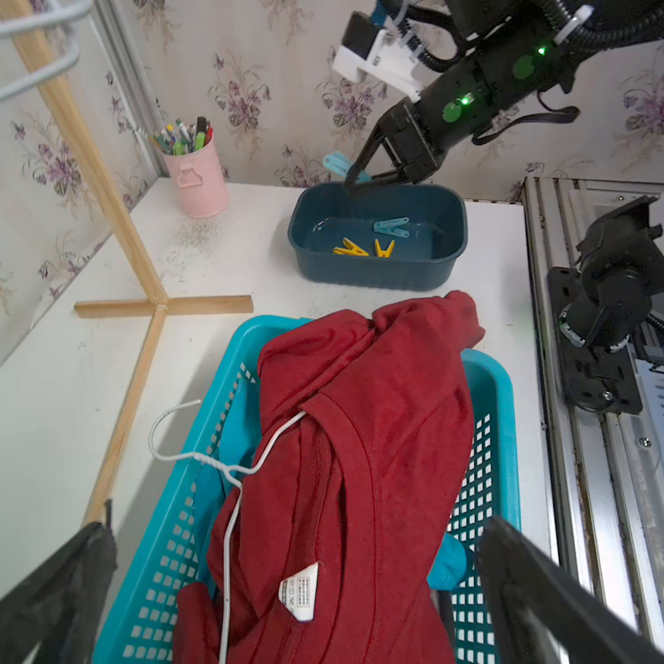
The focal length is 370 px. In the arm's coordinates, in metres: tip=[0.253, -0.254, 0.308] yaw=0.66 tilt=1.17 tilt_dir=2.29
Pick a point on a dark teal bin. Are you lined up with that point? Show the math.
Dark teal bin: pixel (375, 270)
Spot straight below the gripper: (334, 604)
Error right in the image ≈ 0.074 m
Error up in the image ≈ 0.359 m
Image right, in the arm's axes = (cos(yaw), sin(yaw)) = (cos(0.66), sin(0.66)) = (0.790, 0.613)
Image up, in the arm's axes = (-sin(yaw), cos(yaw)) = (-0.613, 0.790)
Move = error right × image right + error up × image up = 0.074 × (0.790, 0.613) + 0.359 × (-0.613, 0.790) = (-0.162, 0.329) m
Target = tip + move = (0.253, -0.254) + (-0.162, 0.329) = (0.091, 0.075) m
Distance to move = √((-0.162)² + 0.329²) = 0.367 m
Lined up (within 0.02 m)? 0.367 ≥ 0.02, so no
